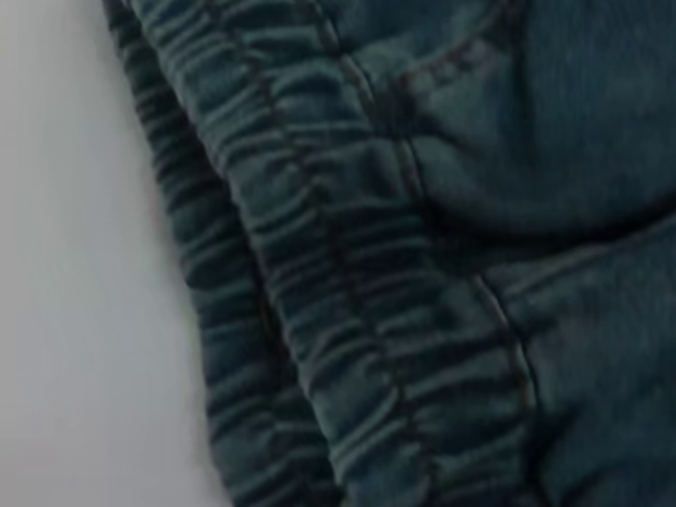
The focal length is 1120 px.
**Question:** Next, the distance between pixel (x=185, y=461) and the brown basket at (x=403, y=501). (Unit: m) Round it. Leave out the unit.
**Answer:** not in the image

**Question:** Give me the range from the camera to pixel (x=551, y=85). (Unit: m) Round it. Leave out the unit.
**Answer:** 0.27

**Question:** Find the waist and give the pixel.
**Answer:** (x=306, y=334)

**Question:** What depth does the camera see pixel (x=268, y=264) at (m)? Round it. Leave out the unit.
**Answer:** 0.25

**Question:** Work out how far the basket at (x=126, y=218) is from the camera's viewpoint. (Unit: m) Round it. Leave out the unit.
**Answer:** no basket visible

